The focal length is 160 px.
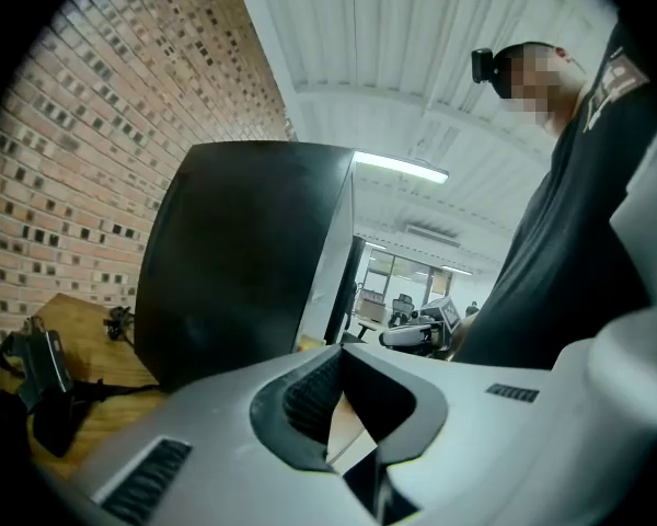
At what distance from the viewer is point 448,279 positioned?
4.225 meters

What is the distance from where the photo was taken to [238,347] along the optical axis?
0.659ft

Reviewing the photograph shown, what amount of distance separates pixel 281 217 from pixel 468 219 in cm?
400.4

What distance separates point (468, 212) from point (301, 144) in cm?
386.7

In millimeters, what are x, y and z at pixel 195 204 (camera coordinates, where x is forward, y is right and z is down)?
(251, -246, -107)

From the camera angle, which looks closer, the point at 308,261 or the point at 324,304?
the point at 308,261

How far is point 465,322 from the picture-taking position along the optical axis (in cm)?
29.6

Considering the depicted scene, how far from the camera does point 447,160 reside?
179.1 centimetres

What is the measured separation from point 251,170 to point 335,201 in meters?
0.160

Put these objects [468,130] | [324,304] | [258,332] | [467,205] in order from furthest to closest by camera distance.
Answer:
1. [467,205]
2. [468,130]
3. [324,304]
4. [258,332]

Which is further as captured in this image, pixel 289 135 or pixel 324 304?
pixel 289 135

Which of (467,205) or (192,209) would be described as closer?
(192,209)

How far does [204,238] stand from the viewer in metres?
0.235

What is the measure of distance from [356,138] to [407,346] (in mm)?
2658

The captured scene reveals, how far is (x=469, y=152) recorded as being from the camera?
1482mm

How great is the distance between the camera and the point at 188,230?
24.4cm

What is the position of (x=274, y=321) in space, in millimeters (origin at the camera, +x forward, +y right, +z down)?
(199, -69, 74)

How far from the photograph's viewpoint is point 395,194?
305.1cm

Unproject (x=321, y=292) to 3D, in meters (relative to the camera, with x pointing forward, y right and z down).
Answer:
(0.591, -0.026, 0.105)

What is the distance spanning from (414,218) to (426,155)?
1.961 metres

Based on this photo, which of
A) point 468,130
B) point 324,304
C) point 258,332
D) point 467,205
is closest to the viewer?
point 258,332

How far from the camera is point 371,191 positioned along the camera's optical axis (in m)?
3.244

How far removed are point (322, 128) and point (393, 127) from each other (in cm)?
101.7
